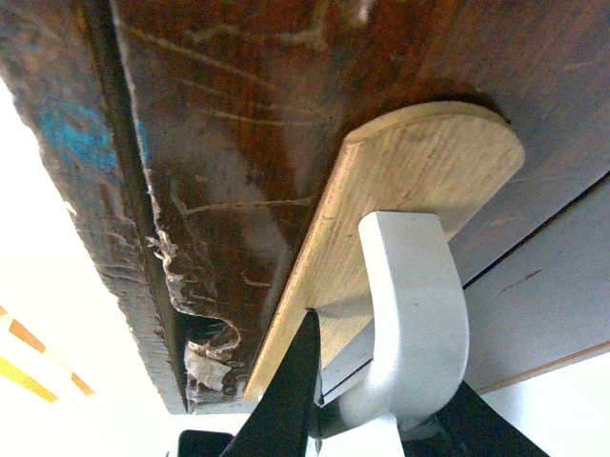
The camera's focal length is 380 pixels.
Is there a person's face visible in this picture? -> No, there is no face in view.
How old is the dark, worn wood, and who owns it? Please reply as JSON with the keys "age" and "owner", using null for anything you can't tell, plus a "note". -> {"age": null, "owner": null, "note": "The photo can't tell me how old the wood is or who owns it."}
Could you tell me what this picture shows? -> It is a close-up of a pale, round-ended piece of wood against worn, dark brown wood, with a curved white piece and black parts in the foreground.
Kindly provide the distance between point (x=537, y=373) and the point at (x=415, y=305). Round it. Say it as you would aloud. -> twenty-one centimetres
